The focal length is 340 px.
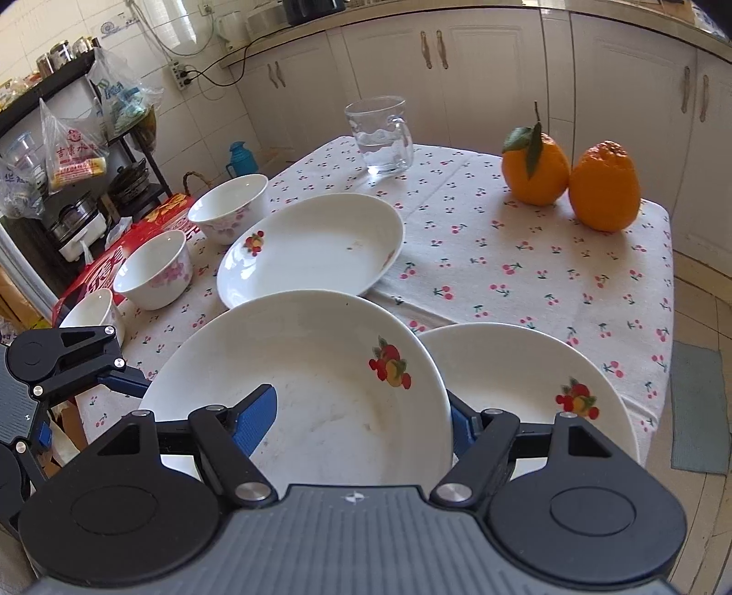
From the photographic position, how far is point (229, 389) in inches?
6.89

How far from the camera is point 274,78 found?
4.355 ft

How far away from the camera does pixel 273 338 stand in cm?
17.7

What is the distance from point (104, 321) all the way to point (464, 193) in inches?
16.47

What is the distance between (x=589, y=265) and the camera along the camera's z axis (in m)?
0.248

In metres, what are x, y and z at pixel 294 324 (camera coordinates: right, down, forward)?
(-0.031, 0.005, 0.173)

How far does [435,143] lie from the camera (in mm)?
1129

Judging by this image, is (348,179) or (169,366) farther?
(348,179)

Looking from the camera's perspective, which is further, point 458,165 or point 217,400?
point 458,165

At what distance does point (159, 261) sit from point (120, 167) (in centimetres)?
129.4

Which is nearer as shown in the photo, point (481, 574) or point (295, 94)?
point (481, 574)

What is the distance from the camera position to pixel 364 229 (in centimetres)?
33.2

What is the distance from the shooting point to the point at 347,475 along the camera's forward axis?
13.3 centimetres

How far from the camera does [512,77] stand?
2.477 ft

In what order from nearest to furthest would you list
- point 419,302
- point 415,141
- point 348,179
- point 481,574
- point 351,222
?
point 481,574
point 419,302
point 351,222
point 348,179
point 415,141

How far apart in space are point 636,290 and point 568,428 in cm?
23.9

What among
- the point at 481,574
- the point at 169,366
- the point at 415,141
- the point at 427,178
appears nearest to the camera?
the point at 481,574

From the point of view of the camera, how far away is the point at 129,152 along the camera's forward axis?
1236 mm

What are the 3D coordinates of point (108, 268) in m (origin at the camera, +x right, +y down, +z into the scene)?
(-0.501, -0.094, 0.557)

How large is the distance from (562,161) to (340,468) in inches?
13.24

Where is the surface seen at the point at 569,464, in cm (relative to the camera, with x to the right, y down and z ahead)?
(4.6, 3.2, 5.8)

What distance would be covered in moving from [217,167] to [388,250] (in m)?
1.743

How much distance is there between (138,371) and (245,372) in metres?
0.072
